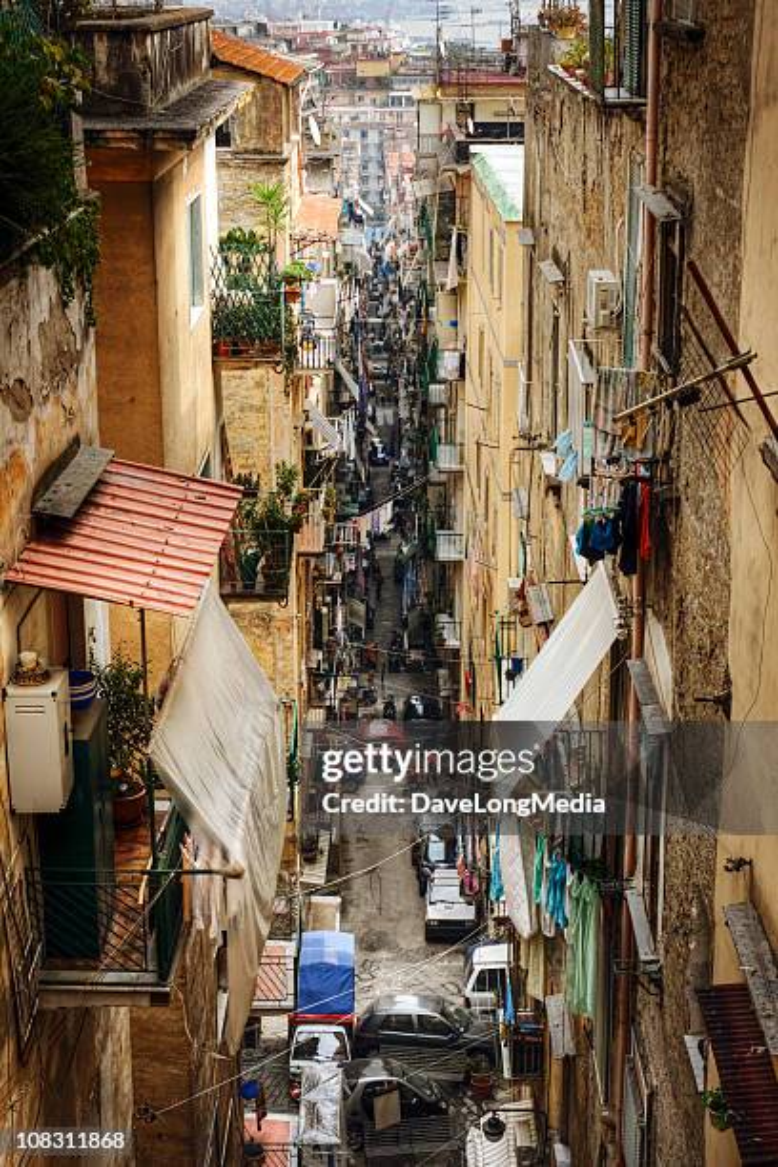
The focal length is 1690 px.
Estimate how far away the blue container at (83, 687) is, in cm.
1054.7
